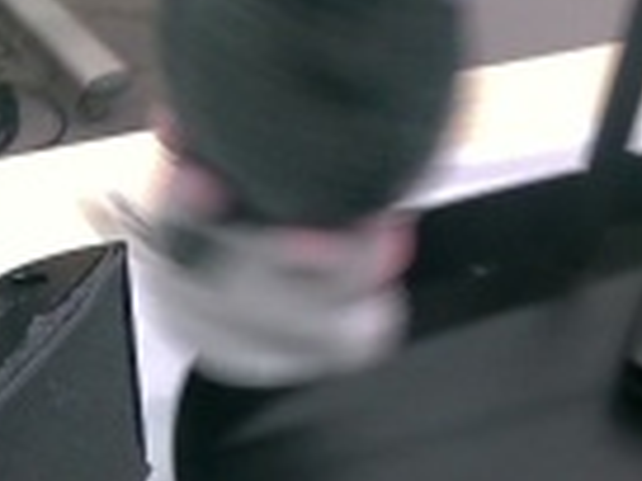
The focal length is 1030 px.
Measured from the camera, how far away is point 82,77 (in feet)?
4.833

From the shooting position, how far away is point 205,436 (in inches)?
9.55

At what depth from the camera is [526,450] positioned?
257mm

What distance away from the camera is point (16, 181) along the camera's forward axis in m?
0.344

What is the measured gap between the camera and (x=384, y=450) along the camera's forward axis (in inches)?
10.03

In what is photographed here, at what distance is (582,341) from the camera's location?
28.8 centimetres

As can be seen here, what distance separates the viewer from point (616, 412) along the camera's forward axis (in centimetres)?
26.9

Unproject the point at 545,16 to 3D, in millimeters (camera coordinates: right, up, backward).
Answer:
(413, 408, -1875)

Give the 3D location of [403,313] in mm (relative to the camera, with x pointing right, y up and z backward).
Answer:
(24, -21, -289)

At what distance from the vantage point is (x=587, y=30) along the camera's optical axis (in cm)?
184.1

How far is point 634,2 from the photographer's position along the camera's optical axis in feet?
0.836
